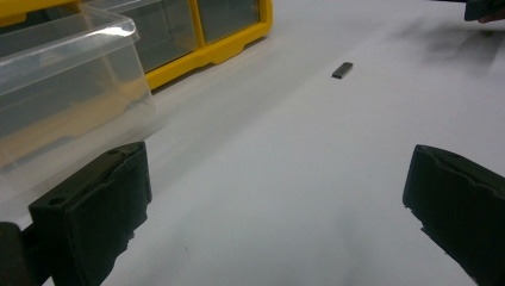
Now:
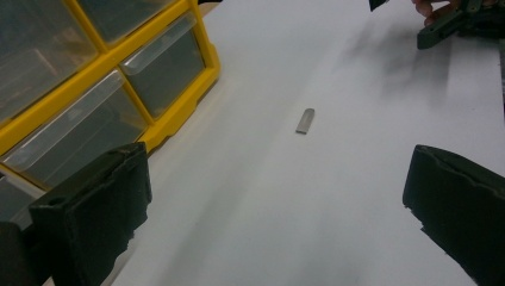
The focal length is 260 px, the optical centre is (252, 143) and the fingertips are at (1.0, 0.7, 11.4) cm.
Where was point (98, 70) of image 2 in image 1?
out of view
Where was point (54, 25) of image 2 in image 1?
out of view
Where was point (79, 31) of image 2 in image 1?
out of view
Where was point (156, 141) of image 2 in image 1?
[202, 60]
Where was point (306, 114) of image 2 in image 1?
[345, 65]
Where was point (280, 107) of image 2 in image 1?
[320, 60]
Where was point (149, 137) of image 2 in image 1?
[197, 54]
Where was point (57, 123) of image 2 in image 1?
out of view
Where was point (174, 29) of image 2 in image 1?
out of view
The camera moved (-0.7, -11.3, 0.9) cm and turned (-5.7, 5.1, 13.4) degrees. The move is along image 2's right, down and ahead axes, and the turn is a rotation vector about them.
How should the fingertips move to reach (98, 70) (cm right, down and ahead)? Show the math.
In image 1: out of view, so can't triangulate
Estimated depth ≈ 23.1 cm
Right of the camera ≈ -13.9 cm
Down from the camera ≈ -6.5 cm
From the fingertips = (right, down, depth) − fingertips = (-13.9, -6.5, 23.1) − (1.0, 0.7, 11.4) = (-14.9, -7.2, 11.7) cm
Between the fingers? no
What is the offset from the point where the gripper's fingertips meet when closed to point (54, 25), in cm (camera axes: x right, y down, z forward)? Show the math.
In image 1: out of view, so can't triangulate
Estimated depth ≈ 20.2 cm
Right of the camera ≈ -15.6 cm
Down from the camera ≈ -9.3 cm
From the fingertips = (right, down, depth) − fingertips = (-15.6, -9.3, 20.2) − (1.0, 0.7, 11.4) = (-16.6, -10.0, 8.8) cm
Between the fingers? no
